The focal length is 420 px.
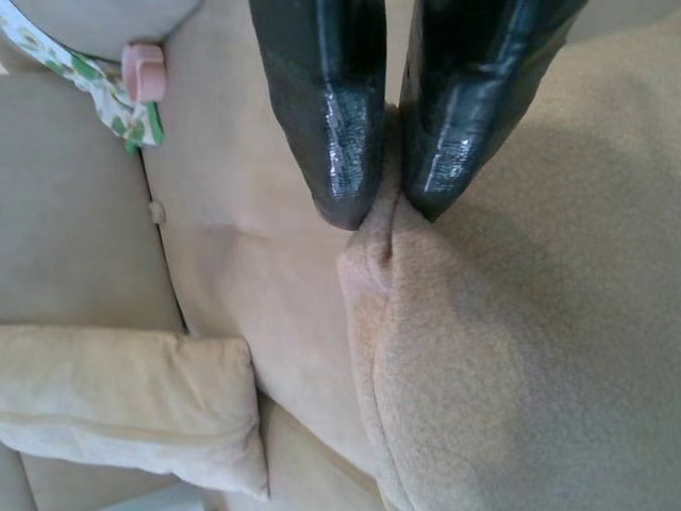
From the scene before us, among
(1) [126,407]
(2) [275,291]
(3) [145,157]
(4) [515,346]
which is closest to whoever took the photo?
(4) [515,346]

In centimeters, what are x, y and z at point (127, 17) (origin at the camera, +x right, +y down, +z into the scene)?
(-26.0, -29.8, 51.7)

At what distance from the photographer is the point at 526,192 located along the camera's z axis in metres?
0.111

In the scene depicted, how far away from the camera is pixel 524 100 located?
0.203 feet

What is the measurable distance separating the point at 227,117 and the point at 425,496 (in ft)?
1.624

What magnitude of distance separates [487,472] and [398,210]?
5.9cm

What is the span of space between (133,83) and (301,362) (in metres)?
0.471

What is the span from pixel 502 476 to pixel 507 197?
0.065 meters

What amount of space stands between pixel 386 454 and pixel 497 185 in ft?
0.234

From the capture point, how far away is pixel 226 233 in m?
0.597

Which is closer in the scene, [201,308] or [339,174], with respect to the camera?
[339,174]

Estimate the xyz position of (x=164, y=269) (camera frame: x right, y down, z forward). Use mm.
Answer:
(-370, 13, 892)

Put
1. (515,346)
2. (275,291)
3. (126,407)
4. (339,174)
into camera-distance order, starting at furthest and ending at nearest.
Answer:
(126,407) → (275,291) → (515,346) → (339,174)

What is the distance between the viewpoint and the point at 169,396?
2.090 feet

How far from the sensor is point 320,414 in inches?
21.49

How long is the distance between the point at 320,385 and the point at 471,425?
1.457 feet

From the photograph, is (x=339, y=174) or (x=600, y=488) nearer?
(x=339, y=174)

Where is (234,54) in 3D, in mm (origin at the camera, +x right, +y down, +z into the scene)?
(-116, -226, 463)

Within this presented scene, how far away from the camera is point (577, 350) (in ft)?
0.322

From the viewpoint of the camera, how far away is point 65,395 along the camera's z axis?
0.691 m

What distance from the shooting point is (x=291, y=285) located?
1.636ft

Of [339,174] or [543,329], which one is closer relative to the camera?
[339,174]

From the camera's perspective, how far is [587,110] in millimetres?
126
